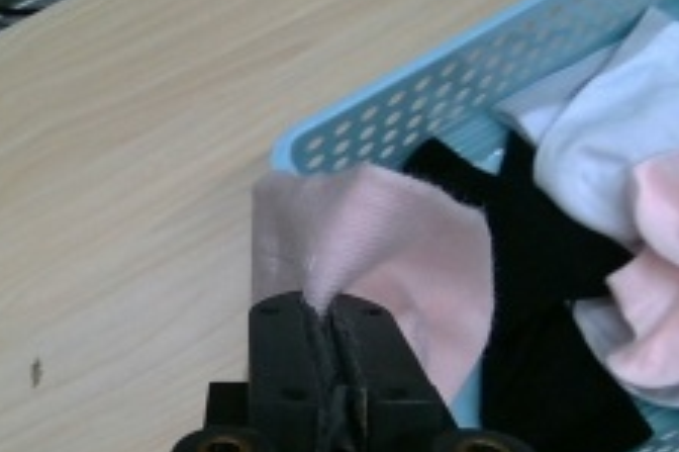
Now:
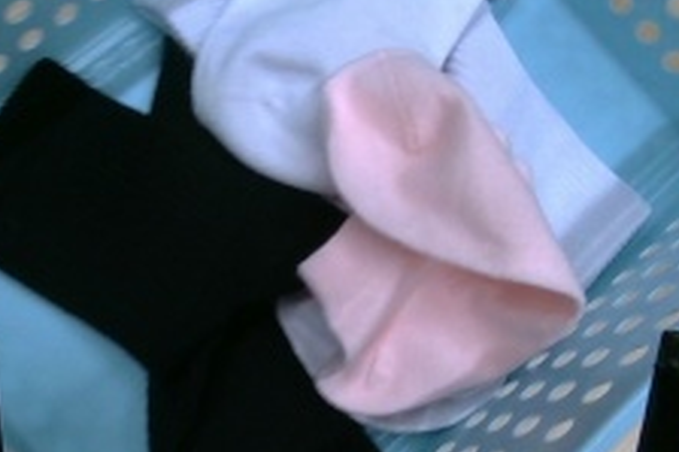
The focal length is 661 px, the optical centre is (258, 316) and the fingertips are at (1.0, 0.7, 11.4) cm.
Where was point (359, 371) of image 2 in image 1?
[636, 355]
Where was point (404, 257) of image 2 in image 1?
out of view
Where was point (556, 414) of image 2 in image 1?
out of view
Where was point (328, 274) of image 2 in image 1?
[626, 285]
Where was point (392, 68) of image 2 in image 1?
out of view
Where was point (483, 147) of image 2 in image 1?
out of view
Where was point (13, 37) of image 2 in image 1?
[427, 123]
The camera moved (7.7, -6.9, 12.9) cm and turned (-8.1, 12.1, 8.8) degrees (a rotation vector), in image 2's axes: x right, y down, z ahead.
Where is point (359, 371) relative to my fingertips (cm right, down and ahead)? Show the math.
In image 1: (636, 355)
Lens distortion: small
With the camera's turn undone = (636, 355) rotated by (8.1, -12.1, -8.8) degrees = (465, 219)
Shift in y = 219 - 371 = -152 px
Pixels from centre = 219 - 316 = -97 px
Depth = (focal length * move down - pixels from centre * move ahead) / shift = (661 * (-6.9) - (-97) * 12.9) / (-152) = (-4560.9 - (-1251.3)) / (-152) = -3309.6 / (-152) = 21.8 cm
Right of the camera = (x - centre x) * depth / focal length = (359 - 258) * 21.8 / 661 = 3.3 cm
Down from the camera = (y - centre y) * depth / focal length = (371 - 316) * 21.8 / 661 = 1.8 cm
Offset = (right, down, depth) - fingertips = (3.3, 1.8, 21.8) - (1.0, 0.7, 11.4) = (2.3, 1.1, 10.4) cm
Between the fingers? no
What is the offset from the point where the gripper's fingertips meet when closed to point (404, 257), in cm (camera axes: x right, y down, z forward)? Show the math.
In image 1: out of view, so can't triangulate
Depth ≈ 20.7 cm
Right of the camera = (x - centre x) * depth / focal length = (404 - 258) * 20.7 / 661 = 4.6 cm
Down from the camera = (y - centre y) * depth / focal length = (257 - 316) * 20.7 / 661 = -1.8 cm
Offset = (right, down, depth) - fingertips = (4.6, -1.8, 20.7) - (1.0, 0.7, 11.4) = (3.6, -2.5, 9.3) cm
Between the fingers? no
